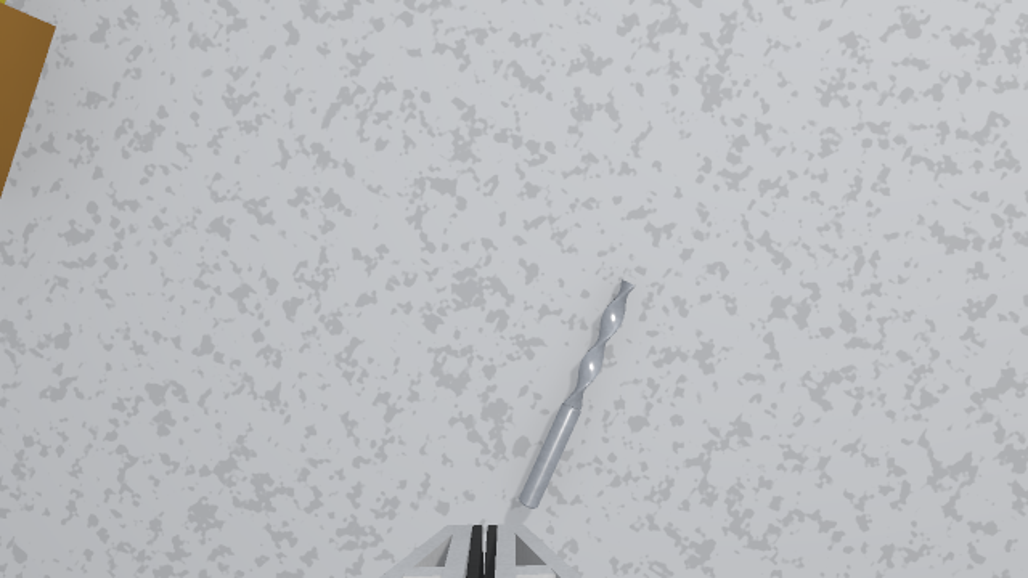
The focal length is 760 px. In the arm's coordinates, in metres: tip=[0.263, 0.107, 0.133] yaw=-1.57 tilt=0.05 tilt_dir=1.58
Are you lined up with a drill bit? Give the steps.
Drill bit: pixel (574, 403)
Where the gripper would land: (503, 474)
Error right in the image ≈ 0.018 m
Error up in the image ≈ 0.018 m
Image right, in the arm's axes = (cos(yaw), sin(yaw)) = (cos(-1.57), sin(-1.57)) = (0.001, -1.000)
Image up, in the arm's axes = (-sin(yaw), cos(yaw)) = (1.000, 0.001)
Move = error right * image right + error up * image up = 0.018 * (0.001, -1.000) + 0.018 * (1.000, 0.001) = (0.018, -0.018) m
Goal = tip + move = (0.263, 0.107) + (0.018, -0.018) = (0.281, 0.089) m
Length of the move = sqrt(0.018^2 + (-0.018)^2) = 0.025 m
Lined up (within 0.02 m)? 0.025 >= 0.02, so no
